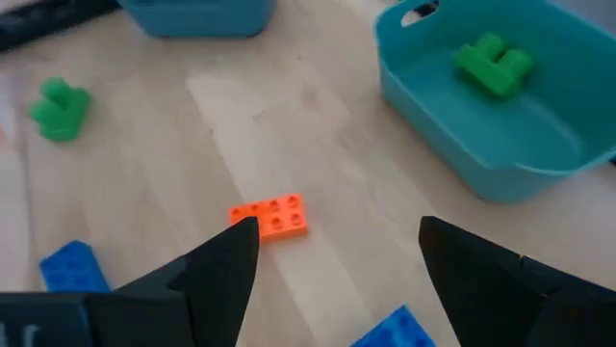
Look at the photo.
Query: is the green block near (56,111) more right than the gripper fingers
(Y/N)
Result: N
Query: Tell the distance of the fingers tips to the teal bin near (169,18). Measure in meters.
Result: 0.388 meters
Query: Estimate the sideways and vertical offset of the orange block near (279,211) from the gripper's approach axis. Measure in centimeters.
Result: left 3.5 centimeters, down 6.2 centimeters
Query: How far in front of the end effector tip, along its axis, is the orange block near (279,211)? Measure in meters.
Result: 0.132 meters
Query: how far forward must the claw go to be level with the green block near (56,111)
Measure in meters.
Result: 0.232 meters
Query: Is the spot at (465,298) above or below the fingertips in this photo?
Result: below
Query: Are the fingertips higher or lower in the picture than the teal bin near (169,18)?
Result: lower
